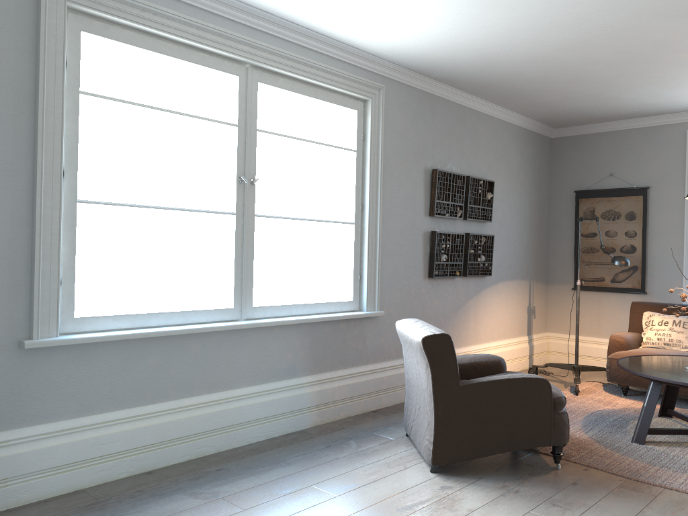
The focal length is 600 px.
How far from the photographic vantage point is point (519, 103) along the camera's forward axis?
5855 millimetres

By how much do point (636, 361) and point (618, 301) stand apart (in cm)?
231

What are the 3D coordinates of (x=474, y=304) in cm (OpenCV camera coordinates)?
(127, 49, 583)

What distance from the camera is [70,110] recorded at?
9.89 feet

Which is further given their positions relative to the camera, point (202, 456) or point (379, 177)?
point (379, 177)

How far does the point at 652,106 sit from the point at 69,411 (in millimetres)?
5698

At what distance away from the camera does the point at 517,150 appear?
6433 mm

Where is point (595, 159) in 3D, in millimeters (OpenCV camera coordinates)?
(2826, -1062, 6691)

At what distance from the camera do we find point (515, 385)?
3.36 meters

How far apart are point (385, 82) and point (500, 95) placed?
137 centimetres

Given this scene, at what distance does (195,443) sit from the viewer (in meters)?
3.49

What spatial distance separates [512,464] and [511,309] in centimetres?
306

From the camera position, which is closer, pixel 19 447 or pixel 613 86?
pixel 19 447

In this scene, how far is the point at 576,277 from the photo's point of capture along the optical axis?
679 cm

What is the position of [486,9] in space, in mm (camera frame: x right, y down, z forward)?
(876, -1499, 3655)

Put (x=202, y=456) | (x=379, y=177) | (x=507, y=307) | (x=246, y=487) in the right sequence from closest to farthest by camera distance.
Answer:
1. (x=246, y=487)
2. (x=202, y=456)
3. (x=379, y=177)
4. (x=507, y=307)

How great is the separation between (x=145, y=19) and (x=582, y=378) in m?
5.22

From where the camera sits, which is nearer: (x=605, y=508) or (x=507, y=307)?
(x=605, y=508)

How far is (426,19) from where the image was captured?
3.82 m

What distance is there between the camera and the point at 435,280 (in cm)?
534

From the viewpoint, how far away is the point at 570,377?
6.18 m

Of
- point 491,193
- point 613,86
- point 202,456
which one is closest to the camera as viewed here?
point 202,456

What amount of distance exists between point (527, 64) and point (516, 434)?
2.86m
